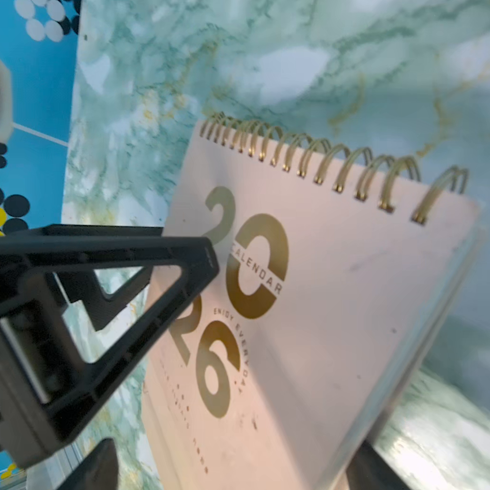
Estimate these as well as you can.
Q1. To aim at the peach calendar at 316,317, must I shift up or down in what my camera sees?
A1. Up

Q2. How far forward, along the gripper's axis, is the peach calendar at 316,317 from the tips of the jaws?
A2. 2.6 centimeters

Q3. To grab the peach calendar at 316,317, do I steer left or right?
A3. Right

